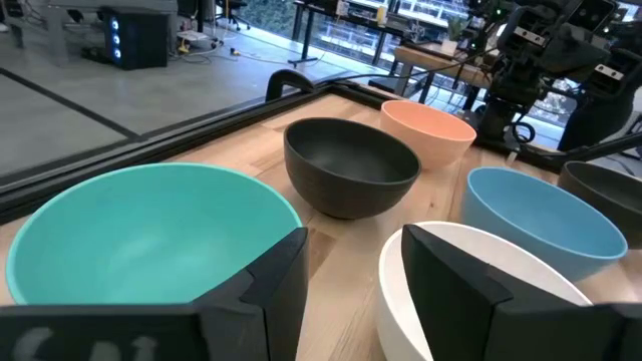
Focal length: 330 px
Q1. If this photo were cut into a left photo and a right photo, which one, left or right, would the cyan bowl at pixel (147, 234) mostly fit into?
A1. left

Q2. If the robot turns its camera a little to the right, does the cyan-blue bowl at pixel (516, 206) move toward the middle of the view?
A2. yes

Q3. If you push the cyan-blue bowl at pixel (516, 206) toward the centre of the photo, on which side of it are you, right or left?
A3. right

